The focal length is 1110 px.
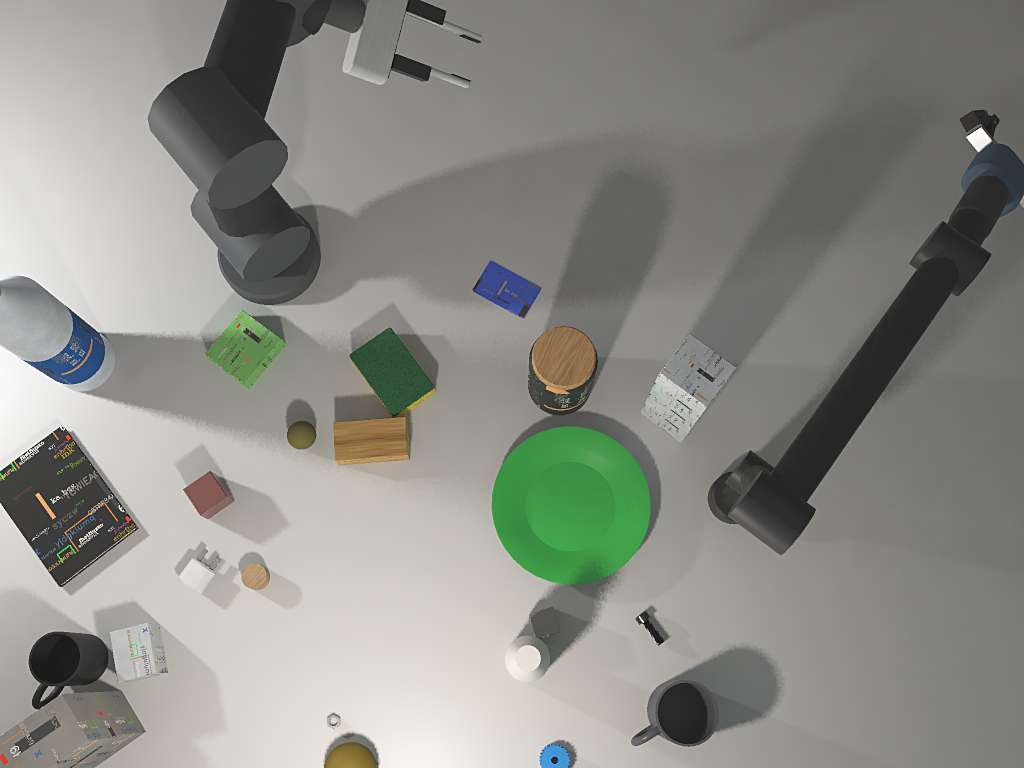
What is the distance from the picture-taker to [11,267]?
5.277ft

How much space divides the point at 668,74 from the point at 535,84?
202 millimetres

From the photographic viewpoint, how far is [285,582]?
4.904ft

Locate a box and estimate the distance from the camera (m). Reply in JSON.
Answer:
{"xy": [245, 349], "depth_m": 1.546}

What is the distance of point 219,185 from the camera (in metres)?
1.233

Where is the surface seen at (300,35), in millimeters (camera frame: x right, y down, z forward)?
(-273, -450, 1434)

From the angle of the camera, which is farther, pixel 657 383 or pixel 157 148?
pixel 157 148

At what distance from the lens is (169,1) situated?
1.717 metres

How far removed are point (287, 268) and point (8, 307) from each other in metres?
0.389

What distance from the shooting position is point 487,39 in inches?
66.89

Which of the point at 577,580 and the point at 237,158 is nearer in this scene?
the point at 237,158

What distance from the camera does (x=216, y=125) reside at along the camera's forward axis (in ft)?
3.988

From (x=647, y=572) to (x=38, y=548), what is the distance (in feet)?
2.690

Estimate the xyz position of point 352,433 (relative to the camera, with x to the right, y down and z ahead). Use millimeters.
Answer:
(-216, 67, 1508)

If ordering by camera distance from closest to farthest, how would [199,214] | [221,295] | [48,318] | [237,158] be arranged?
[237,158] < [48,318] < [199,214] < [221,295]

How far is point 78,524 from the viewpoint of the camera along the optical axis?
4.932ft

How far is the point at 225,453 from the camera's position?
1.539 meters

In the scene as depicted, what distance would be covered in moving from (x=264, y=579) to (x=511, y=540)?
1.087ft
